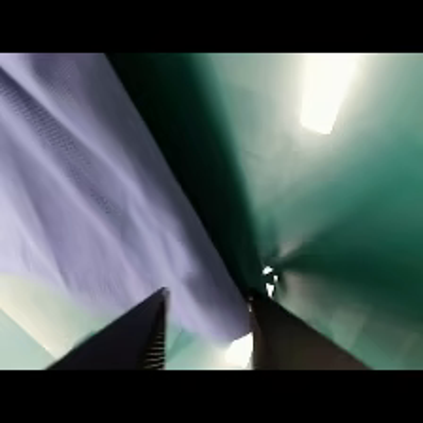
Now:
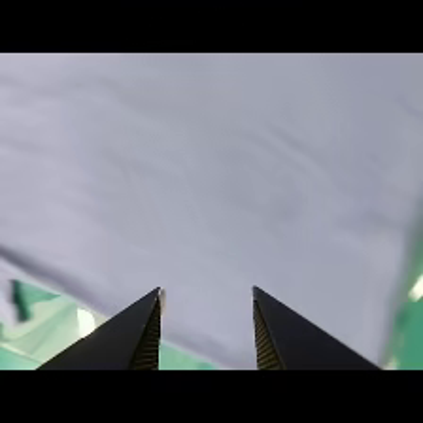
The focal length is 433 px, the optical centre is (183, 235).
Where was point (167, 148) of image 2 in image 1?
out of view
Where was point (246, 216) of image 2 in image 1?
out of view
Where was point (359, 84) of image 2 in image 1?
out of view
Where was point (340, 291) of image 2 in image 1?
out of view
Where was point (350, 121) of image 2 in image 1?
out of view
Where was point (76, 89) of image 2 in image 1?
out of view
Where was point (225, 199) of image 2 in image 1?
out of view
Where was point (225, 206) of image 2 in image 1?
out of view
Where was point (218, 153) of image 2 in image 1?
out of view
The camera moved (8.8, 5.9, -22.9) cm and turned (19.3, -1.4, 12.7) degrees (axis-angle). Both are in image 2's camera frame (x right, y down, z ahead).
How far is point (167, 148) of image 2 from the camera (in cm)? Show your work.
Same point in image 1: out of view, so can't triangulate
Depth by eye ≈ 34.8 cm
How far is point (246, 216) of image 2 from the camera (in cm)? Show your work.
Same point in image 1: out of view, so can't triangulate
Depth by eye ≈ 33.0 cm
